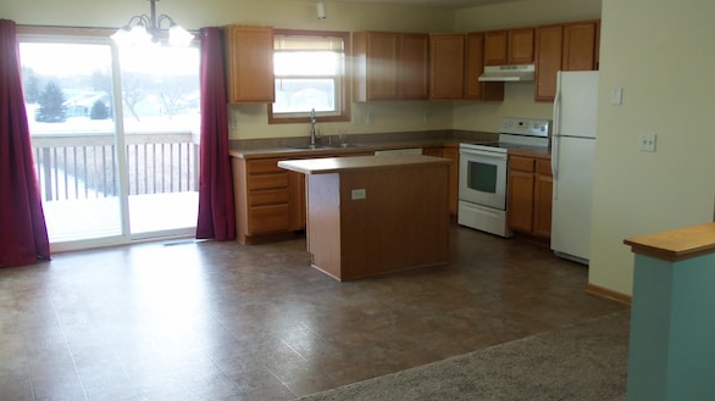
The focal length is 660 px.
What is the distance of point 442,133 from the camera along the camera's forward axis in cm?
824

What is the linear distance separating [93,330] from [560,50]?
15.6 feet

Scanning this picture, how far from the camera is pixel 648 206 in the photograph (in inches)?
172

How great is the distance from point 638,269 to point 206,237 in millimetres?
4943

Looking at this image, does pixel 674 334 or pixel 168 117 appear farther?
pixel 168 117

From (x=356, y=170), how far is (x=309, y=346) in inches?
66.5

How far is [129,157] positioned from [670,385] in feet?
19.3

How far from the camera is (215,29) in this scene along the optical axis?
6464 millimetres

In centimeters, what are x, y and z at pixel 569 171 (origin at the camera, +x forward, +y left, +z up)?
(562, -182, 25)

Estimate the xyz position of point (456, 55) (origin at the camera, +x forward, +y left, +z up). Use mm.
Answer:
(7464, -1133, 1654)

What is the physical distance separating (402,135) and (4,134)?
4.25m

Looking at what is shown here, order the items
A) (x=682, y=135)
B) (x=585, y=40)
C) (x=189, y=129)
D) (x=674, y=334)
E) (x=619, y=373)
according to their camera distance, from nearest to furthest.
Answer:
(x=674, y=334) < (x=619, y=373) < (x=682, y=135) < (x=585, y=40) < (x=189, y=129)

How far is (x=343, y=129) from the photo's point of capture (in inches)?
296

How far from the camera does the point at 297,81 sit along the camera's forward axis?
7227 mm

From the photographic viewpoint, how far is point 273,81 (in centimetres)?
667

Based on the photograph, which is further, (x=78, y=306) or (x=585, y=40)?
(x=585, y=40)

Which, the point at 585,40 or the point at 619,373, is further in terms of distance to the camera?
the point at 585,40

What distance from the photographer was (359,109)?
7.63 m

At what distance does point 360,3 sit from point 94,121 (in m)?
3.11

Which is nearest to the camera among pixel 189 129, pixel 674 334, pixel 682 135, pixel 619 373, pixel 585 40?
pixel 674 334

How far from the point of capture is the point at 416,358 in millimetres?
3696

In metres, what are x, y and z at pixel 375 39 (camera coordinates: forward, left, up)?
(7.25, -0.20, 1.78)

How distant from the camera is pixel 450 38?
292 inches
